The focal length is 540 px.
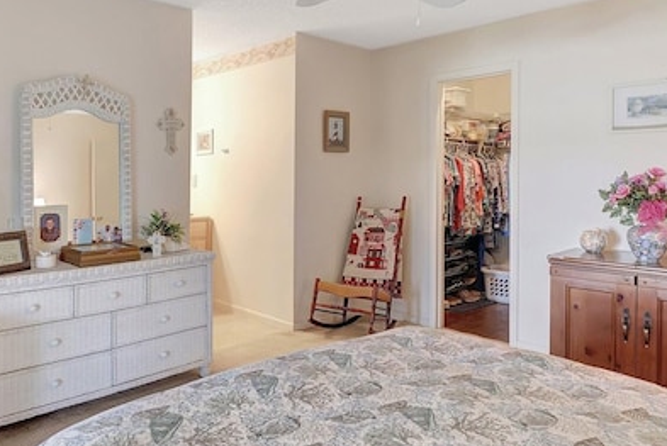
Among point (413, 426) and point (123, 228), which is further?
point (123, 228)

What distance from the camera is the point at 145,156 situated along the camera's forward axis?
3.36 metres

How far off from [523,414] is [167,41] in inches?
120

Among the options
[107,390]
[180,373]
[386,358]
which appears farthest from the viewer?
[180,373]

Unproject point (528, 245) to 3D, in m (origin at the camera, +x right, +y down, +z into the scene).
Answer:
(1.37, 0.15, 4.04)

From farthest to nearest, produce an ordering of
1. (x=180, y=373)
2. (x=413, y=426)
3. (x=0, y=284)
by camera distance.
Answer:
(x=180, y=373) → (x=0, y=284) → (x=413, y=426)

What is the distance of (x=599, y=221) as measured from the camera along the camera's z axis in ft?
12.2

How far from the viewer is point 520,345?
4.10 m

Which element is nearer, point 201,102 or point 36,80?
point 36,80

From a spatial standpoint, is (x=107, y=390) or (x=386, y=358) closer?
(x=386, y=358)

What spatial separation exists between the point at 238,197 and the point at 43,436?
107 inches

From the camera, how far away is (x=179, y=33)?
137 inches

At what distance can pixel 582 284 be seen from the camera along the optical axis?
3277mm

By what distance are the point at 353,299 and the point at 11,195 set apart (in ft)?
9.52

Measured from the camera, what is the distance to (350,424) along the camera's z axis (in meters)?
1.38

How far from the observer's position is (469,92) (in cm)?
547

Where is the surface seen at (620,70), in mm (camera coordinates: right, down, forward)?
(1795, -972, 3612)

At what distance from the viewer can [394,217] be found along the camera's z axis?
4.60 meters

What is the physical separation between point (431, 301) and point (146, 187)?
2532 mm

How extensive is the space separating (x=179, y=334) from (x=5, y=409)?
38.5 inches

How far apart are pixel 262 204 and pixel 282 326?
105 centimetres

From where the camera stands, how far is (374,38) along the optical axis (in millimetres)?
4468

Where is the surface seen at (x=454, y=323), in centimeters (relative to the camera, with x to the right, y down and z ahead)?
(104, 88, 491)
